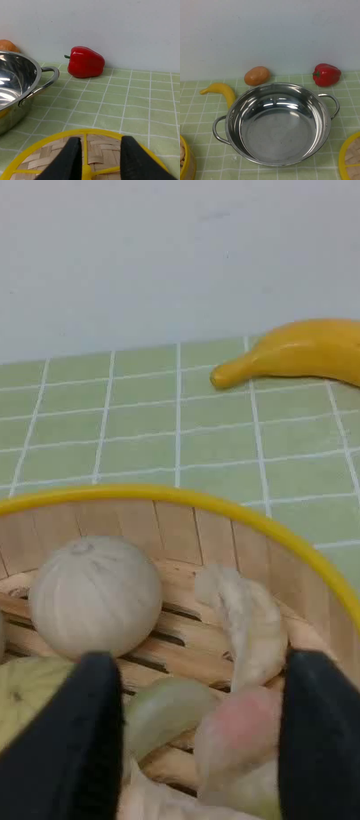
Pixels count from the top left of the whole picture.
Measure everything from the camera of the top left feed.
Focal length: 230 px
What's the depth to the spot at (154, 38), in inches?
20.2

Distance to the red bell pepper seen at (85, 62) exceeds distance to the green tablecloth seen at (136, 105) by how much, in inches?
2.9

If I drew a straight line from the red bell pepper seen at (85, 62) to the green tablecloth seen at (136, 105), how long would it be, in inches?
6.1

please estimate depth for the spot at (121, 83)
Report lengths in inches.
20.1

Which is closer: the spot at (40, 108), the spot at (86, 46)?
spot at (40, 108)

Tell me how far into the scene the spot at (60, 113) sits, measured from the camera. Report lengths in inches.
16.9

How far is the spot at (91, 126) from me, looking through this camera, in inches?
15.4

